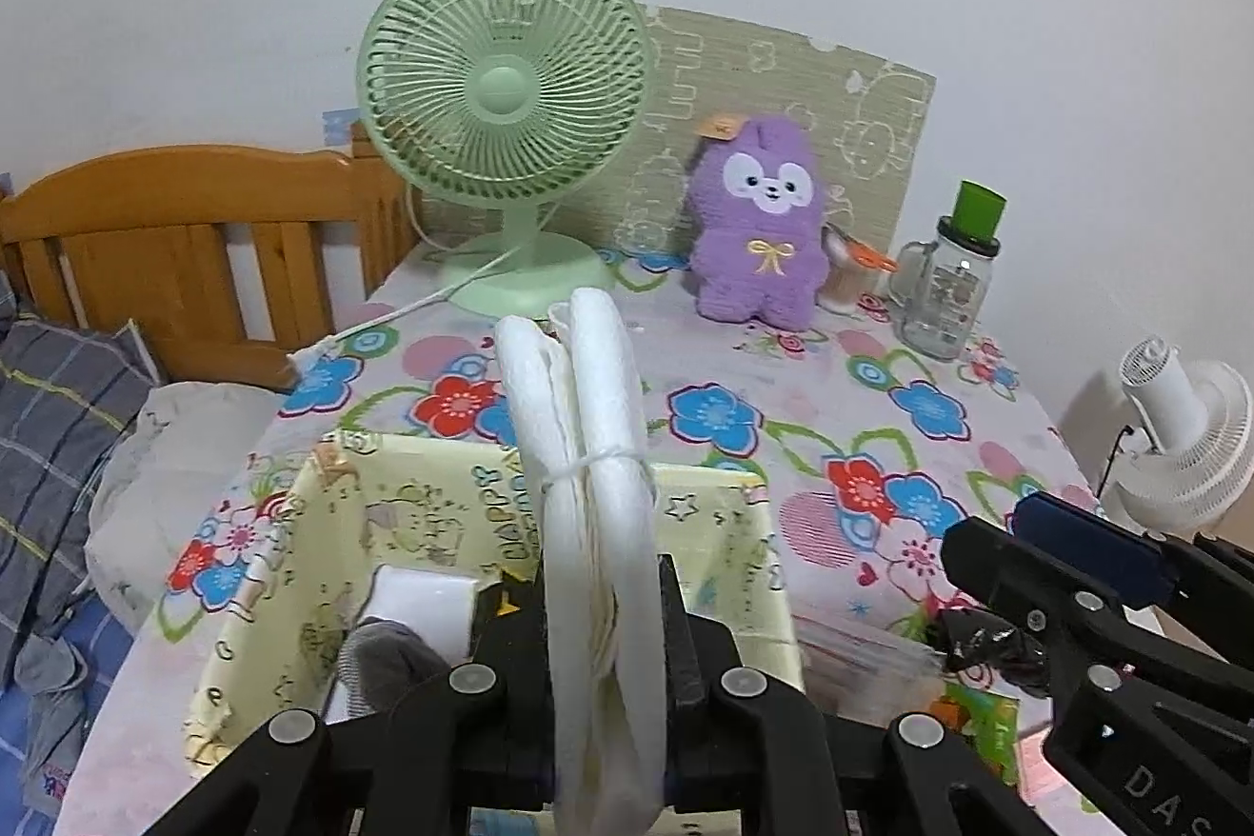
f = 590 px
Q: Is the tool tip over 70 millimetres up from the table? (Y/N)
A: Y
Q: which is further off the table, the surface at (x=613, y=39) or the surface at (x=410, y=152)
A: the surface at (x=613, y=39)
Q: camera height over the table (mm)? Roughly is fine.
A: roughly 268 millimetres
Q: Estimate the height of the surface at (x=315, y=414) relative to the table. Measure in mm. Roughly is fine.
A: roughly 0 millimetres
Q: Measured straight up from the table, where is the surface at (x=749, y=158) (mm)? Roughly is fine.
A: roughly 147 millimetres
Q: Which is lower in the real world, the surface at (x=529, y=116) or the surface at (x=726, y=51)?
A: the surface at (x=529, y=116)
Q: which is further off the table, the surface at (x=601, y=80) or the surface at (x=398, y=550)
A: the surface at (x=601, y=80)
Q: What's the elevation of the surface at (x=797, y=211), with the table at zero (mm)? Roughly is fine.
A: roughly 111 millimetres
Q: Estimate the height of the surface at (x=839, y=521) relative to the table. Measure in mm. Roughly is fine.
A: roughly 0 millimetres
